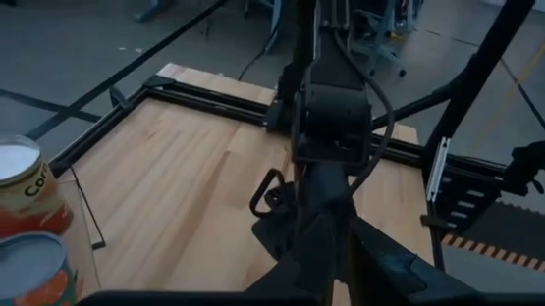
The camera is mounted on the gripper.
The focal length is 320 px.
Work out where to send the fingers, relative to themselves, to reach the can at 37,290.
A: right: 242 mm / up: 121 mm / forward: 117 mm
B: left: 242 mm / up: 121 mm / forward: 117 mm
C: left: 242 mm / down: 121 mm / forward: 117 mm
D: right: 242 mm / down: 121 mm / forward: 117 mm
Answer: C
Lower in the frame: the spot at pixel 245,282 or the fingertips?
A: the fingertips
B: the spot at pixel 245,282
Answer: B
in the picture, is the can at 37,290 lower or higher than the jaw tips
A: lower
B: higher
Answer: A
